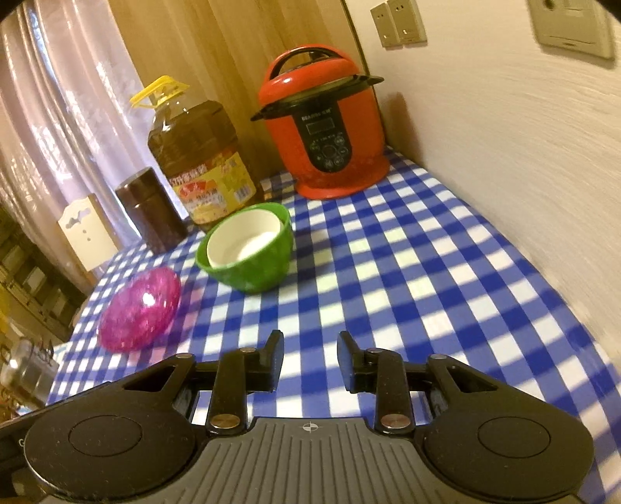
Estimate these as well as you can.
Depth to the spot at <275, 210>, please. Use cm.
42.7cm
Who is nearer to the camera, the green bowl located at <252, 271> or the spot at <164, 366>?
the spot at <164, 366>
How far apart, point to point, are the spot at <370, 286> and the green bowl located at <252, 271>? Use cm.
14.7cm
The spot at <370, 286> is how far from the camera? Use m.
0.348m
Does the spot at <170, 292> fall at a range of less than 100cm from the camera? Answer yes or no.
yes
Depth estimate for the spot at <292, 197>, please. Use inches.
23.7in
